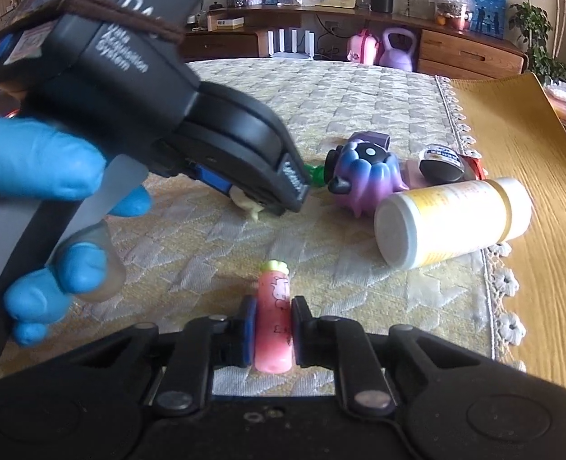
Q: For the surface at (383, 304) and the surface at (352, 347), whose distance to the camera is larger?
a. the surface at (352, 347)
b. the surface at (383, 304)
A: b.
Q: How much extra distance from the camera does the surface at (278, 217) have compared with the surface at (296, 157)?
a. 11 cm
b. 7 cm
A: a.
Q: Which is nearer to us in this shot, the surface at (268, 157) or the surface at (339, 245)?
a. the surface at (268, 157)
b. the surface at (339, 245)
A: a.
Q: How far into the scene is the surface at (534, 227), counting from the camera?
a. 5 cm
b. 10 cm
c. 48 cm
d. 22 cm
A: d.
